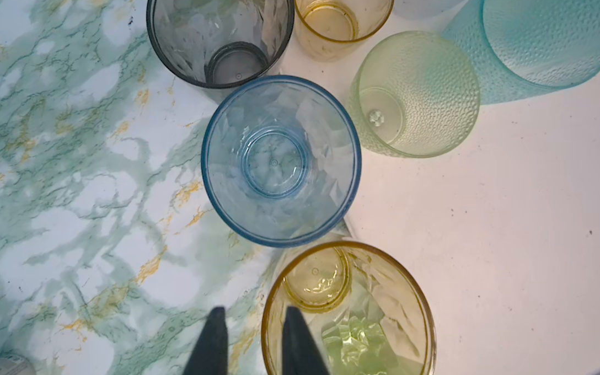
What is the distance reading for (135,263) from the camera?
32.5 centimetres

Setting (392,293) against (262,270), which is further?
(262,270)

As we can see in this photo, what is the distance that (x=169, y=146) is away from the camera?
0.326 meters

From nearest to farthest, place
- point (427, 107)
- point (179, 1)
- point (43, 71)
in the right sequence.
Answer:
point (179, 1) < point (427, 107) < point (43, 71)

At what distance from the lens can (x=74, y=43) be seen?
1.033 ft

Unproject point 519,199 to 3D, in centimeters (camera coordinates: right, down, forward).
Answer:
(18.3, 0.6, 35.0)

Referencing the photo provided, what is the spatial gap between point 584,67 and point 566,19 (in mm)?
29

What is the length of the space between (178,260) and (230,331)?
0.231ft

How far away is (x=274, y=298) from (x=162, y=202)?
0.174 m

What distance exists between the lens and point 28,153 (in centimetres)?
31.4

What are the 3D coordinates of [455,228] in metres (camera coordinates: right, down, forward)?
(0.129, 0.028, 0.345)

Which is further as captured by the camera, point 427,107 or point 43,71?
point 43,71

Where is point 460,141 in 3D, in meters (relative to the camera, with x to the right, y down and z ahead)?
(0.097, -0.029, 0.243)

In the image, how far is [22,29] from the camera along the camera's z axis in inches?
12.18

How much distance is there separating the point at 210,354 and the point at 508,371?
0.339 meters

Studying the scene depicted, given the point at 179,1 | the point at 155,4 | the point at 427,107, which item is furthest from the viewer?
the point at 427,107

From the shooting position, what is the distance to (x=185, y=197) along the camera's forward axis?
328mm

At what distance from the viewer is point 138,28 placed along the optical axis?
32.0 cm

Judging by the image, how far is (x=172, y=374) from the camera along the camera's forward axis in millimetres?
330

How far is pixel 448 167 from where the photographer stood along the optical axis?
34.4 cm

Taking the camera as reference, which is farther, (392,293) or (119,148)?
(119,148)

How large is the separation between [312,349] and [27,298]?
33.9 centimetres
